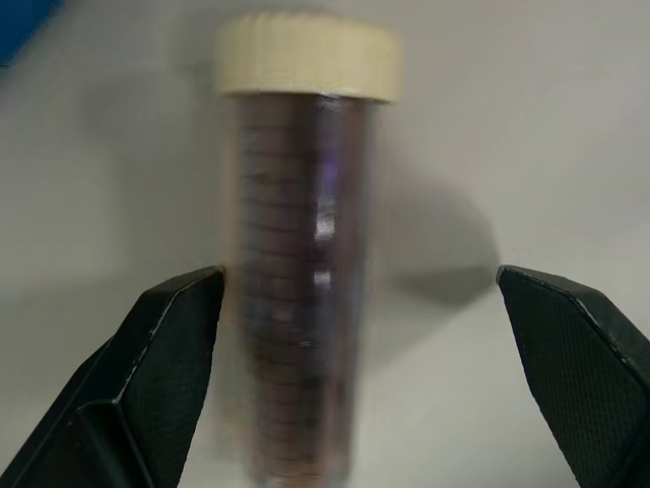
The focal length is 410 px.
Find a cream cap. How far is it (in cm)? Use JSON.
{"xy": [278, 53], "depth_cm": 6.7}
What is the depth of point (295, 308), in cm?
7.7
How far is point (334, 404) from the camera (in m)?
0.089
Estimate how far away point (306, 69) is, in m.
0.067
